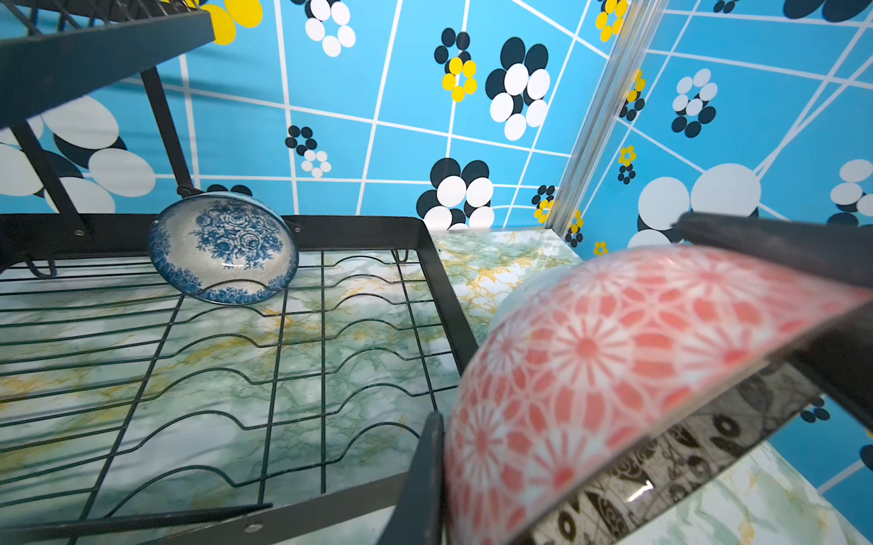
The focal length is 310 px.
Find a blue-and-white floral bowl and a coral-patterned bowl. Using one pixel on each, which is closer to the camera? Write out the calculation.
Blue-and-white floral bowl: at (222, 248), depth ≈ 31.9 cm
Coral-patterned bowl: at (656, 334), depth ≈ 5.5 cm
Comparison: 5.5 < 31.9
Closer to the camera: coral-patterned bowl
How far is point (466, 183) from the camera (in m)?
0.540
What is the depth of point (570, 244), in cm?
65.1
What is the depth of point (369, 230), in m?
0.403
